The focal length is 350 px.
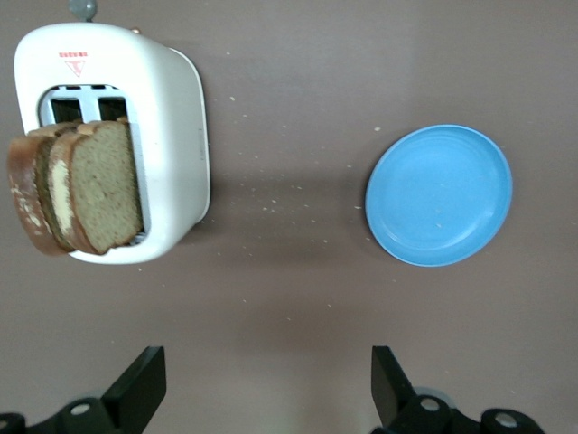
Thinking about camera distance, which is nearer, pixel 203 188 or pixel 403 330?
pixel 203 188

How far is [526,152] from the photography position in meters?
0.483

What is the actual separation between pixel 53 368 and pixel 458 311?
671mm

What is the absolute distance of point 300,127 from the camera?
47.0cm

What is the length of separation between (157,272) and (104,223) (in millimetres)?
253

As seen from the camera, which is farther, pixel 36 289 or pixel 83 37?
pixel 36 289

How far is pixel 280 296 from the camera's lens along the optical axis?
544mm

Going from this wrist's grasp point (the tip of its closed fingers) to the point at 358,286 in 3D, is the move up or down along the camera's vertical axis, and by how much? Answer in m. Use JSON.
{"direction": "down", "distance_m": 0.039}

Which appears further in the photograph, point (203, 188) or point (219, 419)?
point (219, 419)

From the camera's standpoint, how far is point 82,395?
1.956ft

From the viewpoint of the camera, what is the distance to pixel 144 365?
13.0 cm

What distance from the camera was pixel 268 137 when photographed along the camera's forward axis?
0.474 m

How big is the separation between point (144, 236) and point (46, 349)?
15.39 inches

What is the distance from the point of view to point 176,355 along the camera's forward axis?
1.885ft

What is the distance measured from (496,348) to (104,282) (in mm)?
639

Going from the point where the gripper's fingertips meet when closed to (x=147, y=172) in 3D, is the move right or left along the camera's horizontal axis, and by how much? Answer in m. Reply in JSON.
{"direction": "left", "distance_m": 0.123}

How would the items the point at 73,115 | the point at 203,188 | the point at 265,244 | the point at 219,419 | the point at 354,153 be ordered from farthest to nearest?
the point at 219,419, the point at 265,244, the point at 354,153, the point at 203,188, the point at 73,115

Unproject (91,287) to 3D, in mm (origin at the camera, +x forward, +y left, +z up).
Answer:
(538, 310, -103)

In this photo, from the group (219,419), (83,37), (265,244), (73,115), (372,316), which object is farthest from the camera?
(219,419)

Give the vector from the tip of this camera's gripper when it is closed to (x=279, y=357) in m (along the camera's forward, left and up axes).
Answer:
(0.412, 0.010, -0.164)

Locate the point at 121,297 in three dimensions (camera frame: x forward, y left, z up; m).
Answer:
(0.543, 0.266, -0.120)

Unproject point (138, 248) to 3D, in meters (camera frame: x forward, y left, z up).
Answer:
(0.346, 0.152, -0.027)

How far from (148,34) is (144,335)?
44.2cm

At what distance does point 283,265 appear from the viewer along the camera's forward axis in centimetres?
52.9

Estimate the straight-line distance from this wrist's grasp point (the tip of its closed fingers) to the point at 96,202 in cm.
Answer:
20.5

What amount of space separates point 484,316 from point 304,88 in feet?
1.476

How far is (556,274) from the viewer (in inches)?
21.12
